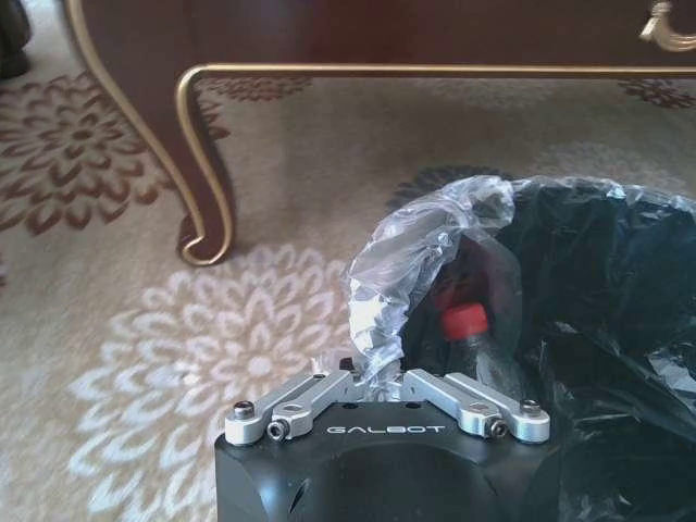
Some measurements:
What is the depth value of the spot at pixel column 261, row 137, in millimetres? 937 mm
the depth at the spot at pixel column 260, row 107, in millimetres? 1022 mm
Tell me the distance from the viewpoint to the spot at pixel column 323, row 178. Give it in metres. 0.854 m
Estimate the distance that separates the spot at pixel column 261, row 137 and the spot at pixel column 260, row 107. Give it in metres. 0.132 m
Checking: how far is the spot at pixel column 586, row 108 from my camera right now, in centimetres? 113.5 cm
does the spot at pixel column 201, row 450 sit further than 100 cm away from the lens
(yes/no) no
